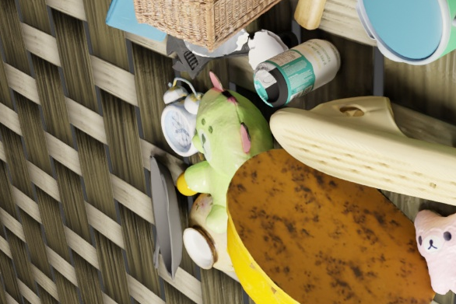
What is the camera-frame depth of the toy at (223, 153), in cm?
97.7
